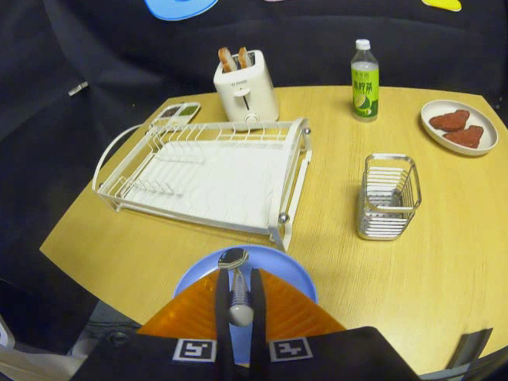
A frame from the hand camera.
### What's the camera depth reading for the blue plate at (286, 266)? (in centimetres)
around 34 cm

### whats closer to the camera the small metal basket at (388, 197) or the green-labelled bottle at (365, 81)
the small metal basket

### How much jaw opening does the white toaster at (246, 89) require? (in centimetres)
around 12 cm

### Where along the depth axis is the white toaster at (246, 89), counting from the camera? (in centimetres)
around 53 cm

